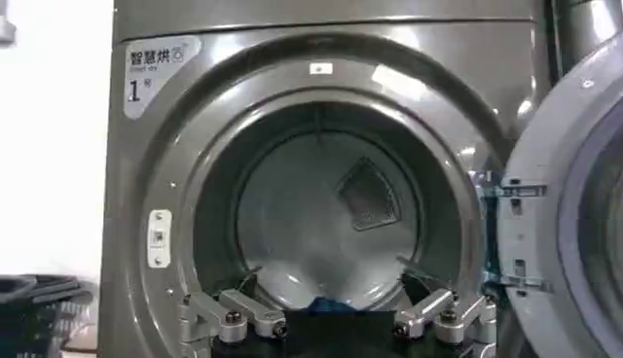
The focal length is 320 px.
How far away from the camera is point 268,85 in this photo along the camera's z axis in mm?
173

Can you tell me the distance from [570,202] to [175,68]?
7.56 inches

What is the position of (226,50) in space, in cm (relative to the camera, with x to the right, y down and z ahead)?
(-4.5, -6.9, 16.6)

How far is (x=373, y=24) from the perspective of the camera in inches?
6.48

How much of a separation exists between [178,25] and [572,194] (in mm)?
201

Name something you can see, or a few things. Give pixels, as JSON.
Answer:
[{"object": "blue clothes", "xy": [331, 305]}]

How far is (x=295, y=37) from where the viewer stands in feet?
0.543

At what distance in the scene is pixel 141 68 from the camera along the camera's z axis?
0.172 meters

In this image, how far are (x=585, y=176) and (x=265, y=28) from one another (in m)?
0.158

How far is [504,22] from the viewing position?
162 millimetres

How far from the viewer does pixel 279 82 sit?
0.171 meters

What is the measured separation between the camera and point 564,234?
0.124 metres

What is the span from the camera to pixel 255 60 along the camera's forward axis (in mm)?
170

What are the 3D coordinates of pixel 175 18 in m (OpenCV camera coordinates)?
(-0.074, -0.089, 0.173)

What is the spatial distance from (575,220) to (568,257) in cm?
1.5
